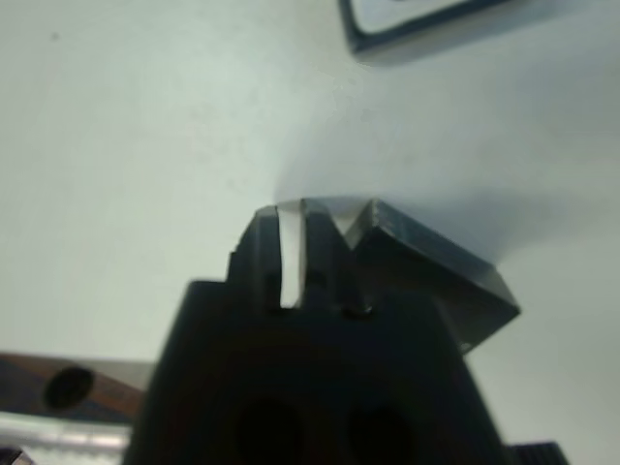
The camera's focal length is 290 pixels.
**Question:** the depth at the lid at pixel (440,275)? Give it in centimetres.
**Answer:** It's roughly 9.6 centimetres from the lens.

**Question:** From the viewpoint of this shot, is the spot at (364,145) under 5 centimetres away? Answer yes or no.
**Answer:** no

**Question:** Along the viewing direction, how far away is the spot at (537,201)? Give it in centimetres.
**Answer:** Depth: 9.7 centimetres.

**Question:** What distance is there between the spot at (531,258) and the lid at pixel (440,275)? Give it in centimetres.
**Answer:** Roughly 4.4 centimetres.

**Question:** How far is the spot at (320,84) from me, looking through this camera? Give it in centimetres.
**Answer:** Maybe 9.3 centimetres.

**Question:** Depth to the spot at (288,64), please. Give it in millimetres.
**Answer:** It's about 92 millimetres away.

